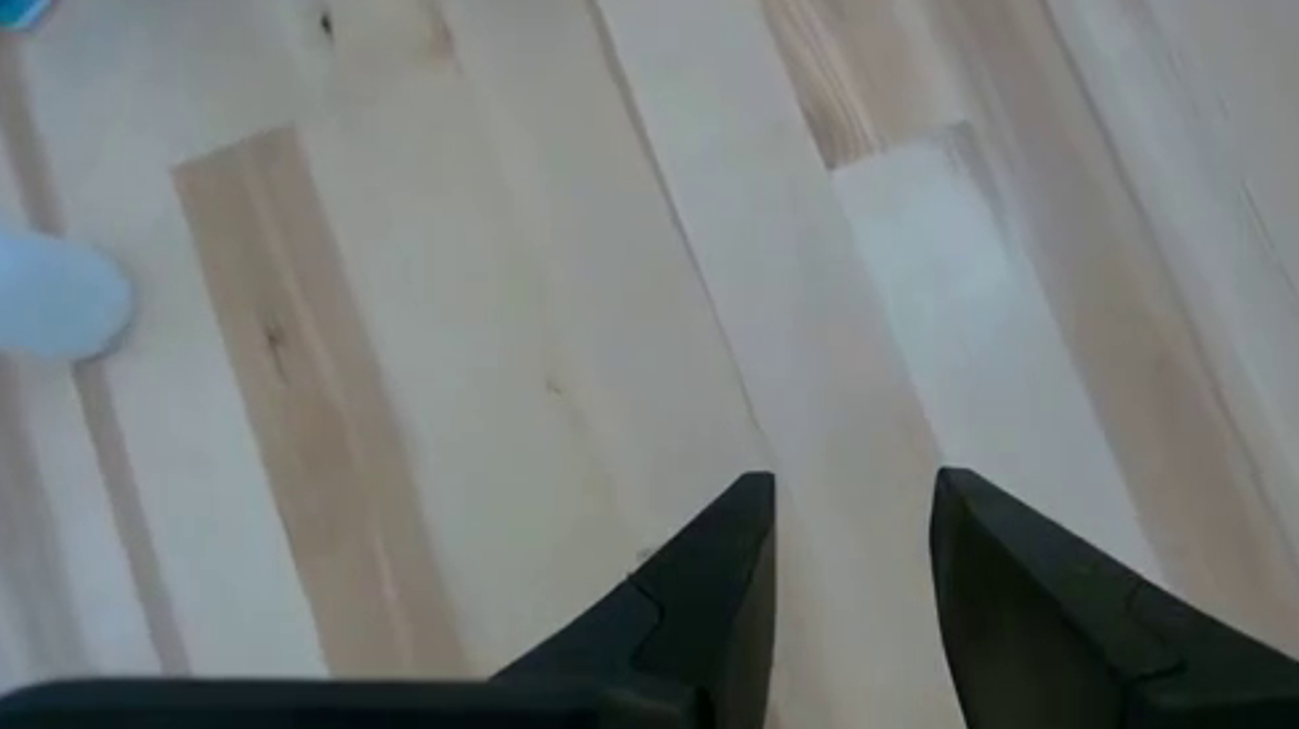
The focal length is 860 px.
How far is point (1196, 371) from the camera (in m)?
0.23
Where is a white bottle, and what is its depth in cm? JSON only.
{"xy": [14, 291], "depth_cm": 20.7}
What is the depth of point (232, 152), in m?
0.25
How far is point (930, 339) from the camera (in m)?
0.24
